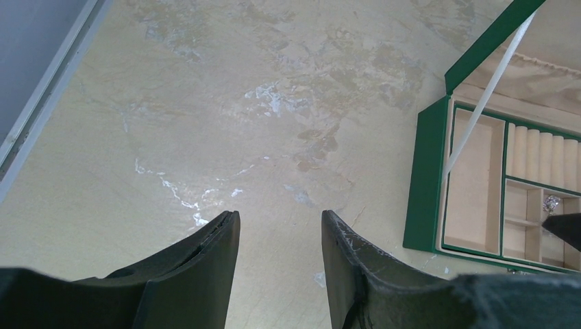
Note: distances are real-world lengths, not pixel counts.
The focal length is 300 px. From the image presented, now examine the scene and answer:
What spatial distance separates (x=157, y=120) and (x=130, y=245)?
0.137 m

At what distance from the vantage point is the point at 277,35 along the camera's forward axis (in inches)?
14.53

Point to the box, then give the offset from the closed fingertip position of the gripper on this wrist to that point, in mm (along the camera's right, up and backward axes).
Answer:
(424,179), offset (153, 12, -180)

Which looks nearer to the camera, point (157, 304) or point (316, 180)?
point (157, 304)

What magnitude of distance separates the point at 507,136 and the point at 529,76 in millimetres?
64

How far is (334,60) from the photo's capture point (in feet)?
1.226

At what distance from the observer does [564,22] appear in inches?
9.92

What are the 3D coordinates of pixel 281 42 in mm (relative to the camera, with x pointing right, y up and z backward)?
(-17, 156, -368)

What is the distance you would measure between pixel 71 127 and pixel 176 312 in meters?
0.337

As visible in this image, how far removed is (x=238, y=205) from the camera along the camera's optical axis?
0.325 meters

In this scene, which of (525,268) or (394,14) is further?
(394,14)

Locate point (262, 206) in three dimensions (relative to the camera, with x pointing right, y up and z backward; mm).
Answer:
(-37, -44, -328)

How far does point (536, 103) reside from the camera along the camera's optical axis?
331mm

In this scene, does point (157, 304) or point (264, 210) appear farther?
point (264, 210)

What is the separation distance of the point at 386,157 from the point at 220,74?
223mm

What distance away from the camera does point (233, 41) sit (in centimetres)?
35.9

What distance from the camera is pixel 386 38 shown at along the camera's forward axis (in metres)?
0.391

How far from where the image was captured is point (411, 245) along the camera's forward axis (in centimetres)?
32.6
